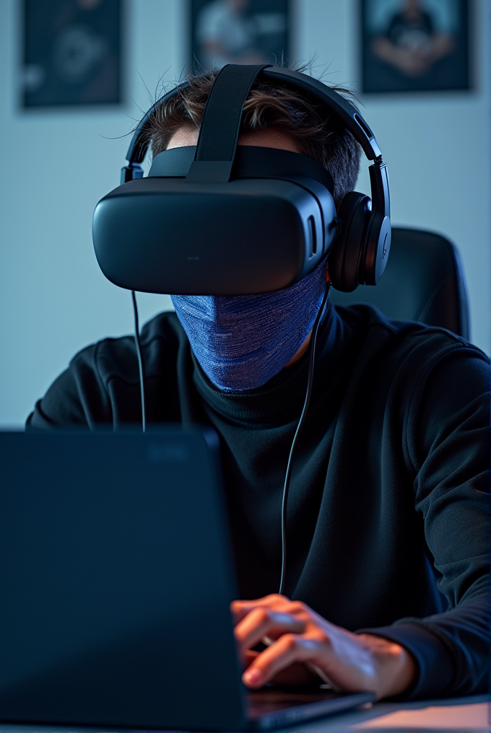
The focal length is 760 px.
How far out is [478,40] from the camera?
83.0 inches

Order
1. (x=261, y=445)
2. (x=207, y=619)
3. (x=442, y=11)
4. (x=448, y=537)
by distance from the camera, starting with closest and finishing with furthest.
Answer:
(x=207, y=619) < (x=448, y=537) < (x=261, y=445) < (x=442, y=11)

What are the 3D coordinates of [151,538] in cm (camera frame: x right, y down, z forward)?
(-5, 9, 41)

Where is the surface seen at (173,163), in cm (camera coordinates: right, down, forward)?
(-8, -22, 82)

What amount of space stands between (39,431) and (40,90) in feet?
7.10

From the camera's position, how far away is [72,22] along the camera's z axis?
2.30 metres

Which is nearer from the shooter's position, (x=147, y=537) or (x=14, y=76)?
(x=147, y=537)

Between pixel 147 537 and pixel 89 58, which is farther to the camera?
pixel 89 58

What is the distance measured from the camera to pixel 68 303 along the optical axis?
238 centimetres

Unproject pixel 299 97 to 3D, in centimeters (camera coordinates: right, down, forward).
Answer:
(7, -33, 93)

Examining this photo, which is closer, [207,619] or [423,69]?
[207,619]

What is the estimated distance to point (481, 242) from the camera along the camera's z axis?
217 cm

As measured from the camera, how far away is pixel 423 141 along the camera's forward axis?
216 cm

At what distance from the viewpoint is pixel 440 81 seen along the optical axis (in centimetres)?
213

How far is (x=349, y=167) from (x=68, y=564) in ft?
2.46

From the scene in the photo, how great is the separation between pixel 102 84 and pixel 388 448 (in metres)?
1.77

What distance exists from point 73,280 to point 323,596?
1671 millimetres

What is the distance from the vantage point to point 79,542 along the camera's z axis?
16.5 inches

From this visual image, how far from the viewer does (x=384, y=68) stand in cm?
214

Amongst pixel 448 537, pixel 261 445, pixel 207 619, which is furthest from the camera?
pixel 261 445

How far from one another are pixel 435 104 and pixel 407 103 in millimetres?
78

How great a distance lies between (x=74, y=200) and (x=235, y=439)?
5.17 feet

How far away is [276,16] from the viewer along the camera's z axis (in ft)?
7.13
